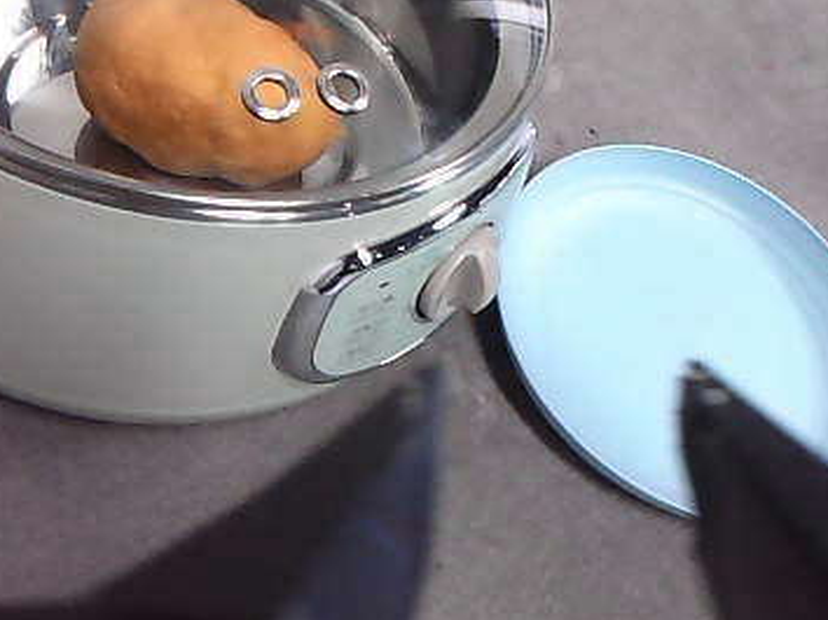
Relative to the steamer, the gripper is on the right.
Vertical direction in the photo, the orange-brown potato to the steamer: down.
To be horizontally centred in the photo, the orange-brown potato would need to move right.
